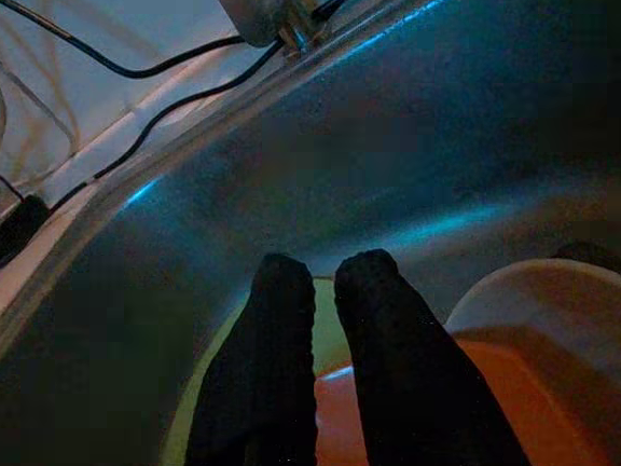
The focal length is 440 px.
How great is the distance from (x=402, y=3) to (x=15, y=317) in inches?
13.48

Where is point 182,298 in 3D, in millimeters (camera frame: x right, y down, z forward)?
(-116, 59, 380)

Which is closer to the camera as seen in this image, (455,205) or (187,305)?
(455,205)

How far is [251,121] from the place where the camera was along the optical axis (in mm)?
299

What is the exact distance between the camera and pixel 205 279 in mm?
384

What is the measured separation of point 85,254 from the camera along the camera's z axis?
1.110 feet

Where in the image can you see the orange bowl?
(577,433)

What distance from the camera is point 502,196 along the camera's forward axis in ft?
0.97

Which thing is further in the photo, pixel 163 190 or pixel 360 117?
pixel 163 190

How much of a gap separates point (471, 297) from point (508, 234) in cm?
9.9

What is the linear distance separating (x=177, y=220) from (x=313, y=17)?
0.631 feet

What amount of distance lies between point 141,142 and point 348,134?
0.817ft

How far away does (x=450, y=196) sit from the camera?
1.009ft

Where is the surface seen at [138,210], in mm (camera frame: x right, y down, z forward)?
(-144, -19, 351)

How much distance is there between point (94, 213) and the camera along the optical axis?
359mm

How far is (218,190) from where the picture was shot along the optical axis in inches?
13.43

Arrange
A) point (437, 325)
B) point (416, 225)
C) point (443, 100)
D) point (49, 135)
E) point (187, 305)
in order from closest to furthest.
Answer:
point (437, 325), point (443, 100), point (416, 225), point (187, 305), point (49, 135)

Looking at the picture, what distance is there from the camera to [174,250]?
1.208ft

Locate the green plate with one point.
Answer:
[329,336]
